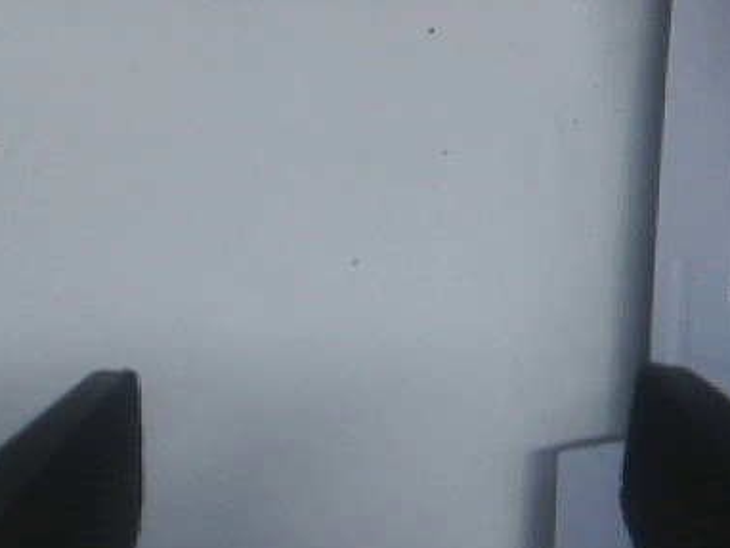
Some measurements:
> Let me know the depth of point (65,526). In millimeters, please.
96mm.
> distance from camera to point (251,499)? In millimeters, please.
256mm, roughly.
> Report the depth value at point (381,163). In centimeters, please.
I'd say 26.3cm.
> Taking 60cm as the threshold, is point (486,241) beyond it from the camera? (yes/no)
no
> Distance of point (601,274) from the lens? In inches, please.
The depth is 12.0in.
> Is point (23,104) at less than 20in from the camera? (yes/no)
yes
